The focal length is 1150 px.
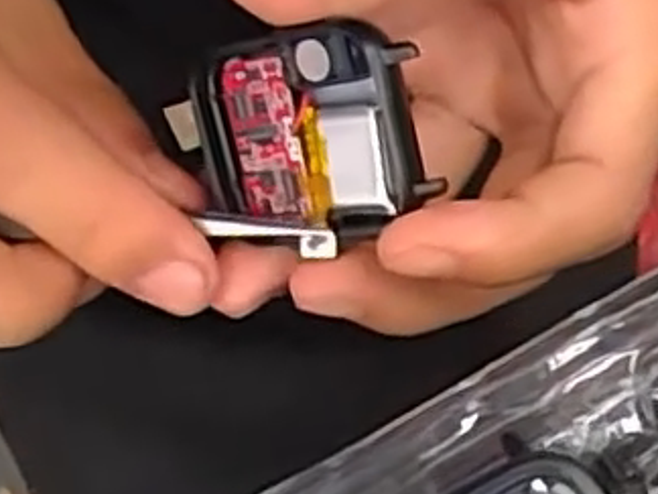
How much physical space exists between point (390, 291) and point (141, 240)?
0.142 feet

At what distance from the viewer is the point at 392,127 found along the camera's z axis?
0.615 ft

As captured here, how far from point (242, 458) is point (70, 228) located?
0.14 metres

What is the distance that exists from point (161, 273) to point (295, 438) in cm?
13.1

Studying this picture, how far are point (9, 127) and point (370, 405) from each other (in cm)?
16.1

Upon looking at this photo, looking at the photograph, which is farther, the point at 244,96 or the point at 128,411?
the point at 128,411

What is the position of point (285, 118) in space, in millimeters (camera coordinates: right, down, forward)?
(-7, -22, 203)

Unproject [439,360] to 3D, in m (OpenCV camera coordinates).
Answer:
(0.032, 0.032, 0.327)

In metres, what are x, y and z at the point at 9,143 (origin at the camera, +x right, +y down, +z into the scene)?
(-0.050, -0.017, 0.192)

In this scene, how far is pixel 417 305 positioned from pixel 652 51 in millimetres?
64

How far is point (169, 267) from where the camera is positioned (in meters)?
0.20

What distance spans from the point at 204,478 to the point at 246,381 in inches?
1.10

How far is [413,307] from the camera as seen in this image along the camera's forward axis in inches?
8.09

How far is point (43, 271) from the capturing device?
0.20 meters

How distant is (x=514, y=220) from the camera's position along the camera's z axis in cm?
18.6

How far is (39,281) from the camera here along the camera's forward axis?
0.20 m

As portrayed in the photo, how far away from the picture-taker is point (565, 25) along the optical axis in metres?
0.21

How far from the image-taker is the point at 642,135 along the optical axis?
200 mm

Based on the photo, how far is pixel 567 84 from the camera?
0.699 feet
